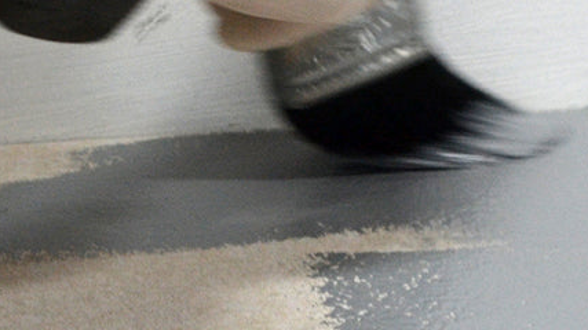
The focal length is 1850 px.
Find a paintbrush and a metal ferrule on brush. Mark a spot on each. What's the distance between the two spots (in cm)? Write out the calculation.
Paintbrush: at (383, 52), depth ≈ 63.1 cm
Metal ferrule on brush: at (350, 52), depth ≈ 62.8 cm
Offset across the image ≈ 1.1 cm
Depth offset = 63.1 − 62.8 = 0.3 cm
Total distance = √(offset across the image² + depth offset²) = √(1.1² + 0.3²) = 1.1 cm
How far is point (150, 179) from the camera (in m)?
0.69
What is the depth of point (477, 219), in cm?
63.0
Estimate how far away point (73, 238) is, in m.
0.64
